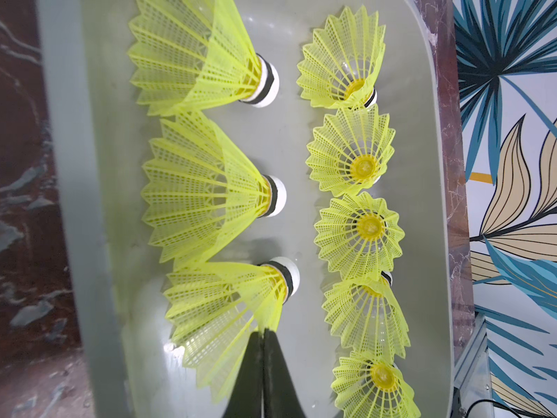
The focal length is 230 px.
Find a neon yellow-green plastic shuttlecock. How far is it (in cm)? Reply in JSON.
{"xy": [351, 150], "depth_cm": 19.2}
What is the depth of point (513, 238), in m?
0.46
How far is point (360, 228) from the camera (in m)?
0.21
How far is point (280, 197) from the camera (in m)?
0.15
